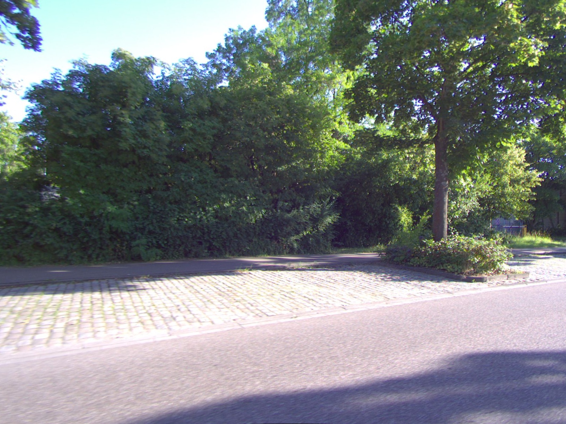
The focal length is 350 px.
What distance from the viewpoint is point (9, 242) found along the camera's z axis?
9.79 meters

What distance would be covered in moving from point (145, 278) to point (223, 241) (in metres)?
4.43

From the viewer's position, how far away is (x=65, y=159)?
1028cm

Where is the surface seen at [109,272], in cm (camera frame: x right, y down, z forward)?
(-433, 146, 882)

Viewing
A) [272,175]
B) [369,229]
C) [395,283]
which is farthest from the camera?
[369,229]

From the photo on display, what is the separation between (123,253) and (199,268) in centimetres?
282

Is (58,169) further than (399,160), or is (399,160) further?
(399,160)

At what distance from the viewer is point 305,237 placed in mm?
14336

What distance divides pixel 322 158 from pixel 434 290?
8.88 meters

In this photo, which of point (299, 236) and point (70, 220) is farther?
point (299, 236)

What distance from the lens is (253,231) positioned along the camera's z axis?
13.0 meters

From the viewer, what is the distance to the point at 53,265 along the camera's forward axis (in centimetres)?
974

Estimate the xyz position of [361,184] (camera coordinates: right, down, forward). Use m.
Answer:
(4.03, -1.33, 17.80)

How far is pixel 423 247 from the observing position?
418 inches

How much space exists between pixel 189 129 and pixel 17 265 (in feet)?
20.2

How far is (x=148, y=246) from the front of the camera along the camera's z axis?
11490 mm

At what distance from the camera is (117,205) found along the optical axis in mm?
11040

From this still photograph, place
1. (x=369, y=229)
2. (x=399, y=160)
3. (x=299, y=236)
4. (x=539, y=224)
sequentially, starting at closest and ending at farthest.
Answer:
(x=299, y=236), (x=399, y=160), (x=369, y=229), (x=539, y=224)

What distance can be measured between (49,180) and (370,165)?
538 inches

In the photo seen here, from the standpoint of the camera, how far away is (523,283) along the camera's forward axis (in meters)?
9.06

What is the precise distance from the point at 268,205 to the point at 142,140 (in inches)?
232

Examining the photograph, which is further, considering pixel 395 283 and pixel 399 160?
pixel 399 160

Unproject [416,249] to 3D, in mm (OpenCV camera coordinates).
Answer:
(4326, 1182, 11131)
